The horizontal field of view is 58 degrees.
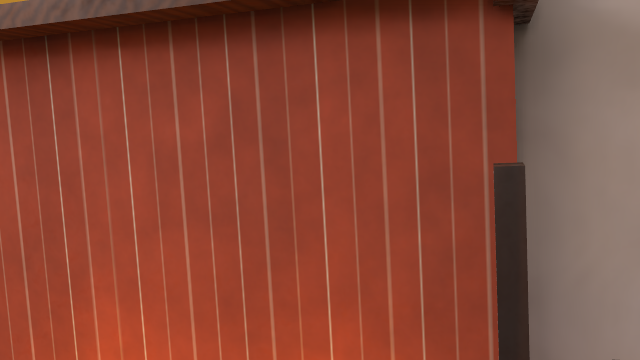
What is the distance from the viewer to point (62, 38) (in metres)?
1.542

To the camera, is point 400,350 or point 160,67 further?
point 160,67

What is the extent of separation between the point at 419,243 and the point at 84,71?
38.41 inches

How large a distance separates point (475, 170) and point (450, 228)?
14.2 centimetres

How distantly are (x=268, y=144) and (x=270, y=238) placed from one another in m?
0.232

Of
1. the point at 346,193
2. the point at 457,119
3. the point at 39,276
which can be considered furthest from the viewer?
the point at 39,276

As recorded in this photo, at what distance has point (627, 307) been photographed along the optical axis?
4.974 feet

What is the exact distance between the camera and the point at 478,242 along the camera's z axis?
1.292 metres

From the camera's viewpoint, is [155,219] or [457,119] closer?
[457,119]

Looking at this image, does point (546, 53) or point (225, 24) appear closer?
point (225, 24)

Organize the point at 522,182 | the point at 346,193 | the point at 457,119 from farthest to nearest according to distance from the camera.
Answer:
the point at 346,193 > the point at 457,119 > the point at 522,182

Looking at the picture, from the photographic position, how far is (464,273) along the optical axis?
4.292ft

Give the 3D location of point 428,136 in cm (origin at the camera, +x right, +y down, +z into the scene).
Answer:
(24.3, -9.7, 129.9)

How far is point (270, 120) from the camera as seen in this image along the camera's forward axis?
1.401 m

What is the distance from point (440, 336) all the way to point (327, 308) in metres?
0.274

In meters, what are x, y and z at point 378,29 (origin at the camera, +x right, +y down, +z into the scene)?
(0.132, -0.339, 1.306)

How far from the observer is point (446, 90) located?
1278 mm

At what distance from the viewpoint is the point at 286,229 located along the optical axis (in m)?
1.418

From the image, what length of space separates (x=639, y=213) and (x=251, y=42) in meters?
1.071

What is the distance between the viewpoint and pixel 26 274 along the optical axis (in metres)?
1.657

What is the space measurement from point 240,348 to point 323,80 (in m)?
0.710

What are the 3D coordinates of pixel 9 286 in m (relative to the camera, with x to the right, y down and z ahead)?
(-0.899, 0.308, 1.679)

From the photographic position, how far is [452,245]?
4.295 feet
